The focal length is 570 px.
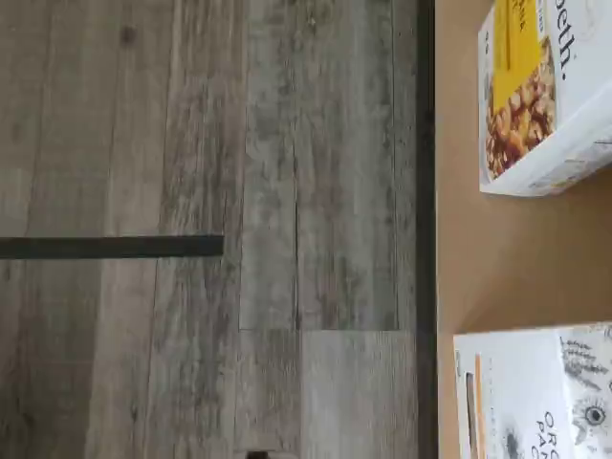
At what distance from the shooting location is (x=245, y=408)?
47.4 cm

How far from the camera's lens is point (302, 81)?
0.52 metres

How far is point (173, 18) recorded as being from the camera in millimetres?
529

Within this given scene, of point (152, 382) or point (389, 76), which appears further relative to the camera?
point (389, 76)

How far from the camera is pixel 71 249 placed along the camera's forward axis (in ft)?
1.61

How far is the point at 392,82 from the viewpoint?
0.52m

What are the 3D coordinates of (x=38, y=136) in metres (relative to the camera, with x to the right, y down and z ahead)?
(-0.241, -0.091, 0.509)

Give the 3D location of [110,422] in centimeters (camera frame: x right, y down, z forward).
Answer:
(-16.6, 14.8, 47.2)

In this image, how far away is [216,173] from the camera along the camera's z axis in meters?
0.51

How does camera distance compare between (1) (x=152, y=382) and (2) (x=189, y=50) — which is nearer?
(1) (x=152, y=382)

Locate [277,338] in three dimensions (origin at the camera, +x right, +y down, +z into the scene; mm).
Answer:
(-30, 83, 483)

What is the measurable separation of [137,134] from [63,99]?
0.07m

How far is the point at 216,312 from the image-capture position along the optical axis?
487mm

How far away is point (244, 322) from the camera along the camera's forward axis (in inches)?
19.11

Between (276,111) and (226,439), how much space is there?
282 mm

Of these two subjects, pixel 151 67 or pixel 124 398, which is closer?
pixel 124 398

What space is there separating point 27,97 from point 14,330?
20.4 cm

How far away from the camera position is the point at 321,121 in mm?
513

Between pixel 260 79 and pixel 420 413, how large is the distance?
1.048ft

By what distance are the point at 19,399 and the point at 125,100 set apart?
0.27 metres

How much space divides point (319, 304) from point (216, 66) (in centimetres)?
23.3
